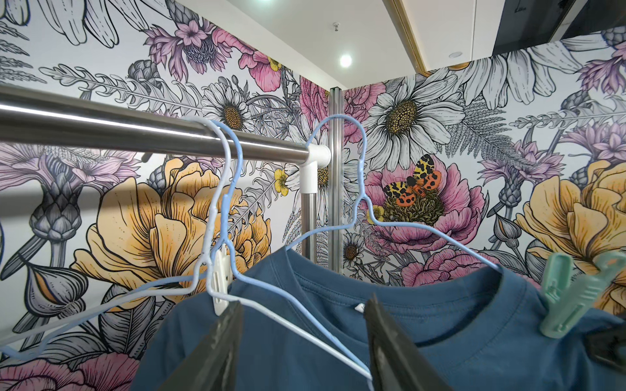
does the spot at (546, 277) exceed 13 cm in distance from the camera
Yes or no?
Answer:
yes
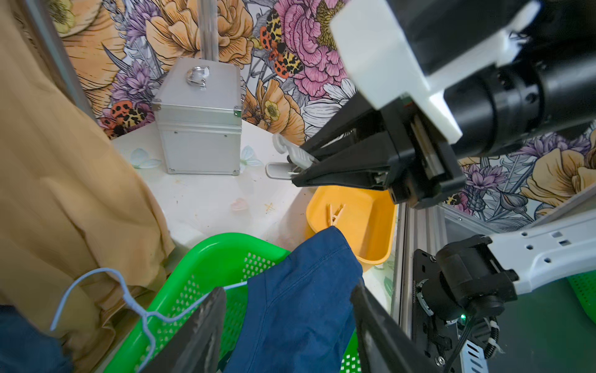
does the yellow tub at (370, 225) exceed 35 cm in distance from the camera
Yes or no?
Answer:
yes
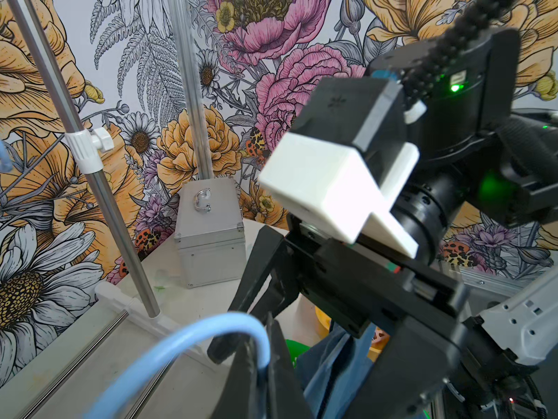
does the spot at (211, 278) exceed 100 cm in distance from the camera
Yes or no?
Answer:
no
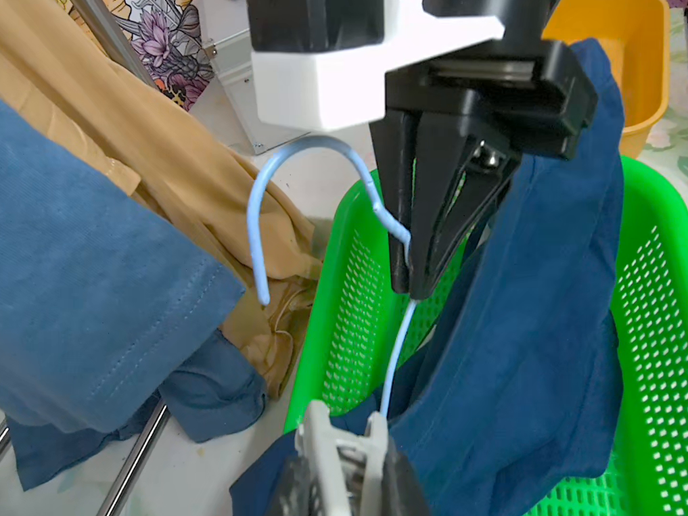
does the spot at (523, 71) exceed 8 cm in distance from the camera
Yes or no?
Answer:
yes
